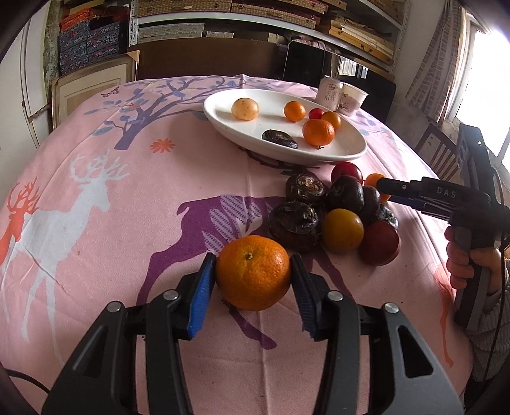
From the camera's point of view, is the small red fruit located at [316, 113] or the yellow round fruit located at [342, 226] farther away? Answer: the small red fruit
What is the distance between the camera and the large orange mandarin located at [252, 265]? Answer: about 9.7 centimetres
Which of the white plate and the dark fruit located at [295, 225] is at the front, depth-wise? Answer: the dark fruit
